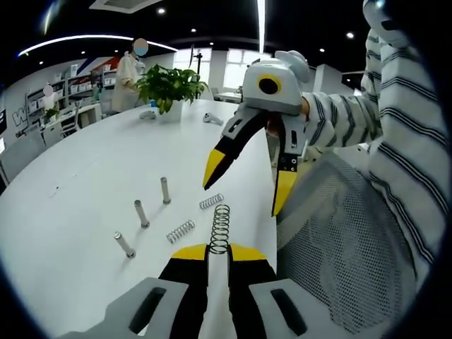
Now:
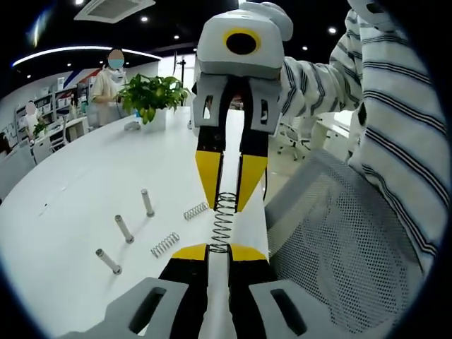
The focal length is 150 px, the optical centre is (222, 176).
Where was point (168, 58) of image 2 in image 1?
[184, 50]
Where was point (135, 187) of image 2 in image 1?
[151, 175]
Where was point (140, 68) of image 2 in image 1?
[156, 59]
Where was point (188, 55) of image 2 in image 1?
[205, 49]
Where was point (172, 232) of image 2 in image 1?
[188, 220]
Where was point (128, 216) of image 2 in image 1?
[145, 202]
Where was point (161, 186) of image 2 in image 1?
[177, 175]
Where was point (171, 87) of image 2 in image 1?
[189, 80]
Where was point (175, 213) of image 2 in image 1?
[191, 202]
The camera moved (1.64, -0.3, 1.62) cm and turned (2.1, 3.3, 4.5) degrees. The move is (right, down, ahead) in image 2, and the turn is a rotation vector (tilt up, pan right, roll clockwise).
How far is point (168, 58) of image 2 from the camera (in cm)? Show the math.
Match in image 1: (184, 50)
Lens distortion: too large to triangulate
Estimated depth ≈ 415.8 cm
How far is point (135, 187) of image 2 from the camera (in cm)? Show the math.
Match in image 1: (151, 175)
Lens distortion: too large to triangulate
Estimated depth ≈ 33.0 cm
